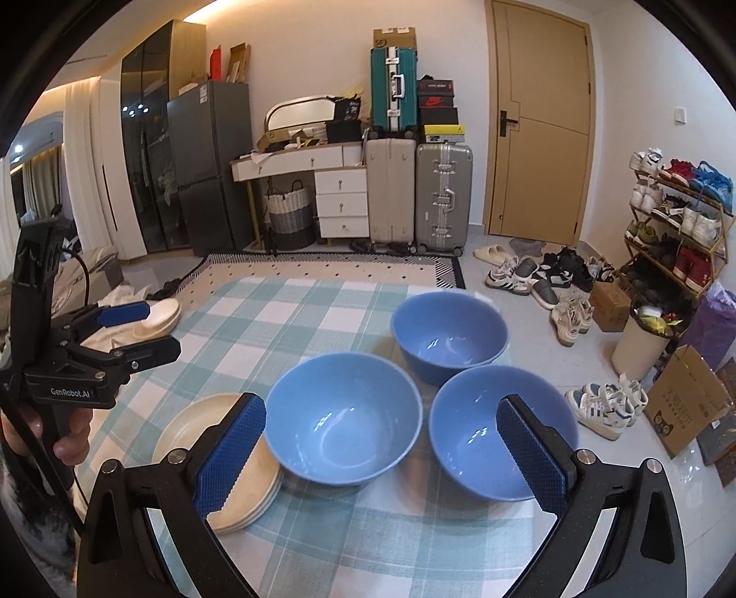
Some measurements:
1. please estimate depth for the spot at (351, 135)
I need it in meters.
about 1.51 m
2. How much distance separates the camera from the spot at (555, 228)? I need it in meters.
about 2.04 m
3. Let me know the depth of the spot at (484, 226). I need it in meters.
about 2.15 m
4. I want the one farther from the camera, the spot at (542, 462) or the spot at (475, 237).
the spot at (475, 237)
